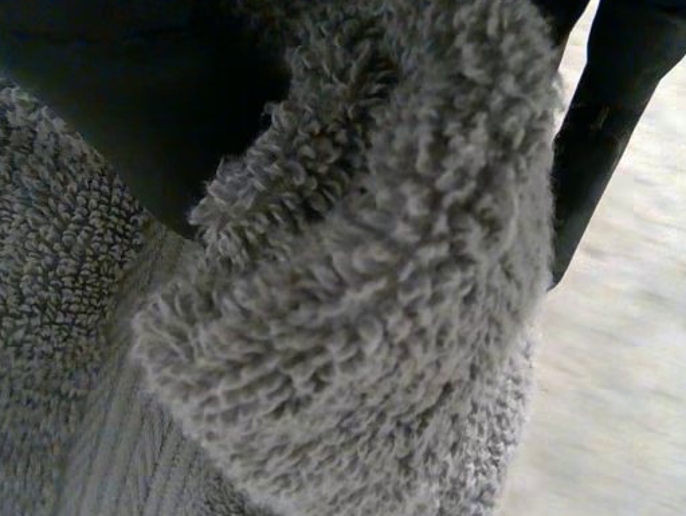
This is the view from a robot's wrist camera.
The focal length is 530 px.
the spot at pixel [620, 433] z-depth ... 46 cm
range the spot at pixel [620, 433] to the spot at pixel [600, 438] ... 2 cm
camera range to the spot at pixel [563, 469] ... 45 cm
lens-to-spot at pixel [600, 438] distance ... 46 cm
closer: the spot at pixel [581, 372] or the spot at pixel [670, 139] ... The spot at pixel [581, 372]
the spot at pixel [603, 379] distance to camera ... 48 cm
